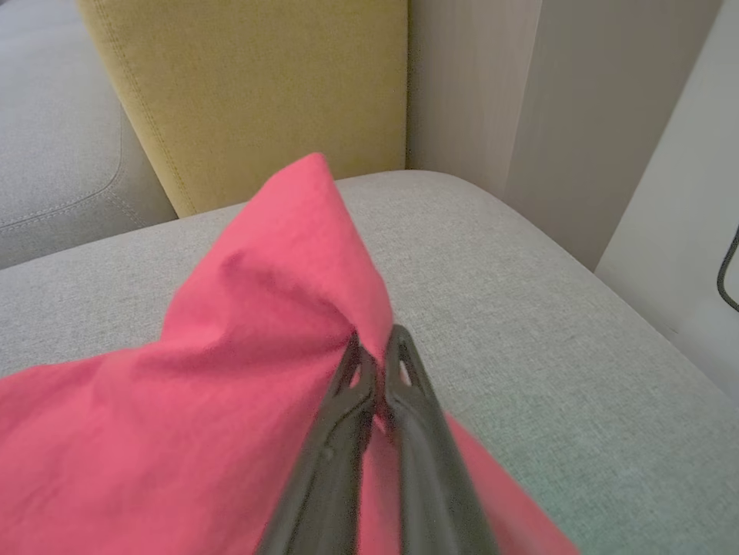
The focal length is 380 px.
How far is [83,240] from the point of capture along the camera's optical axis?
0.446 m

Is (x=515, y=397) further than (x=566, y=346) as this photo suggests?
No

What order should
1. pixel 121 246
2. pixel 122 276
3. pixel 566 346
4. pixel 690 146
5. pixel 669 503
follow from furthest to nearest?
pixel 690 146, pixel 121 246, pixel 122 276, pixel 566 346, pixel 669 503

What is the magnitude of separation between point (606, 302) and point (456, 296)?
3.80 inches

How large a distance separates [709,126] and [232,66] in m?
0.495

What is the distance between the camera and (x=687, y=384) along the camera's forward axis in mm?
190

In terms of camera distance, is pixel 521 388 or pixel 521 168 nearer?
pixel 521 388

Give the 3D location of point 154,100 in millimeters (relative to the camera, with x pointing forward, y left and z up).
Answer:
(373, 204, 168)

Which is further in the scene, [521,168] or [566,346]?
[521,168]

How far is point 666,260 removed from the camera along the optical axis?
18.36 inches

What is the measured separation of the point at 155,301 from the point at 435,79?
14.78 inches

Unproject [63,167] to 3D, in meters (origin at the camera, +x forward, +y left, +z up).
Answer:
(0.477, 0.378, 0.136)

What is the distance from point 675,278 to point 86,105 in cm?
88.7

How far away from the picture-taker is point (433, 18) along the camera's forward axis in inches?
16.23

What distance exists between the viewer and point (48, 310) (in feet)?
0.818

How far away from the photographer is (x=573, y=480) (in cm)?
15.8

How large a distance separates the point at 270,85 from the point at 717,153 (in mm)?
473

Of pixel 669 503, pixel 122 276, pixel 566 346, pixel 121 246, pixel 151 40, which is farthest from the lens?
pixel 151 40

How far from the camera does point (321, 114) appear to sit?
42.6 cm

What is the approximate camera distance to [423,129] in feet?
1.614

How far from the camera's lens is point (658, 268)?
0.475m

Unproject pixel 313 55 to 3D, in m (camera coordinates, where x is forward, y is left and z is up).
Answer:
(0.386, 0.054, 0.215)

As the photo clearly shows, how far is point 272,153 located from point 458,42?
0.728 ft
